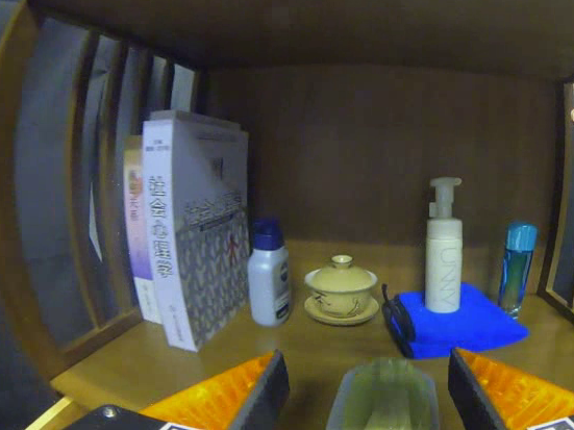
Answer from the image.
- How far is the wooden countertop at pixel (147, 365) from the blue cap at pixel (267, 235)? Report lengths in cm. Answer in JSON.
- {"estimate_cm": 19.8}
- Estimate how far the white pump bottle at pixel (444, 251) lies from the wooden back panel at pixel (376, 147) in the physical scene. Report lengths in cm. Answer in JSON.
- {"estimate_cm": 18.6}
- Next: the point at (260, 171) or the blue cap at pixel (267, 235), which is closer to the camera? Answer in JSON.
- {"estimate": "blue cap at pixel (267, 235)"}
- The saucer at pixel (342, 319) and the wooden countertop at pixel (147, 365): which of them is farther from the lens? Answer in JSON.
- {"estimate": "saucer"}
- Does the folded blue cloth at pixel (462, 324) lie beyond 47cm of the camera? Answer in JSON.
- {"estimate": false}
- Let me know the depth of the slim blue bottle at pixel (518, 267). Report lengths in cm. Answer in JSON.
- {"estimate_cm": 31.6}
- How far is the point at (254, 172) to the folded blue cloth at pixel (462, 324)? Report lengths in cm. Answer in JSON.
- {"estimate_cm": 35.6}
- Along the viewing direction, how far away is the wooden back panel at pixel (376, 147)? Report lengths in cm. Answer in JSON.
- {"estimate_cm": 43.9}
